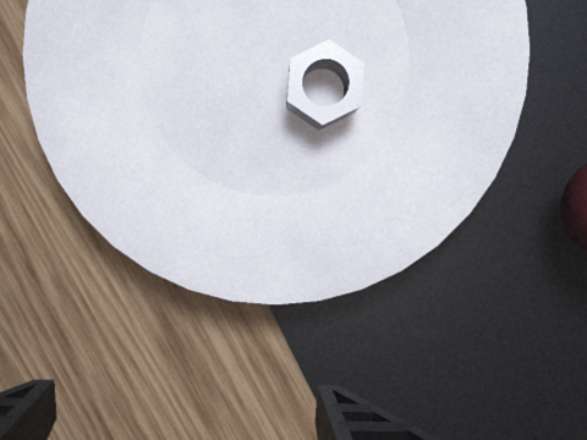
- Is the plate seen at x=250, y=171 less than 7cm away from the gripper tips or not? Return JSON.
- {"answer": false}
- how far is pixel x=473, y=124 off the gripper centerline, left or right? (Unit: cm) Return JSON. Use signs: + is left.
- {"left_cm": -9.3}
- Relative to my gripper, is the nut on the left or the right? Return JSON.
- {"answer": "right"}
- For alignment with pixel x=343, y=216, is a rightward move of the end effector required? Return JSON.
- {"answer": true}
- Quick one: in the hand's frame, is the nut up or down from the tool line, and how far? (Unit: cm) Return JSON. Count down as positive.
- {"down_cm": -6.7}
